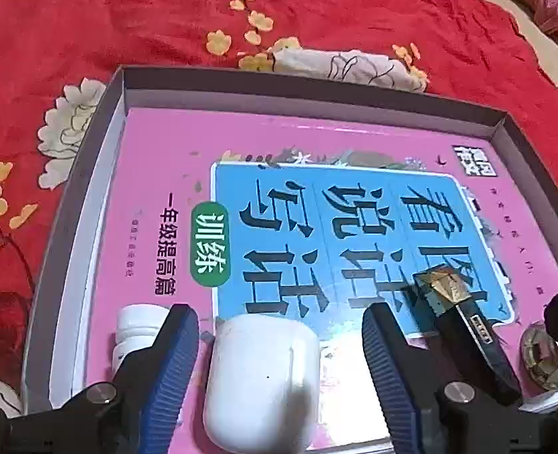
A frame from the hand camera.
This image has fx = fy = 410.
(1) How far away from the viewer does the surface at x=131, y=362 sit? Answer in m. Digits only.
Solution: 0.087
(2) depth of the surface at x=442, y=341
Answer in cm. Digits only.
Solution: 19.1
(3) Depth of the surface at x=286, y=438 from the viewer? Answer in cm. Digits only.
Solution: 13.7
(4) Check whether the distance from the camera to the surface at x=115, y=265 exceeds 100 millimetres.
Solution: Yep.
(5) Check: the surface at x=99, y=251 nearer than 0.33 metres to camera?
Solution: Yep.
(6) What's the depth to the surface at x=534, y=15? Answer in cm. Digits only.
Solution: 62.1
